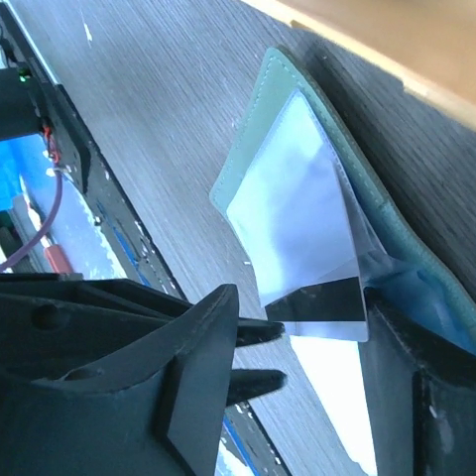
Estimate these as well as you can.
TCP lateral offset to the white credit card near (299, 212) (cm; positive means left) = -0.2
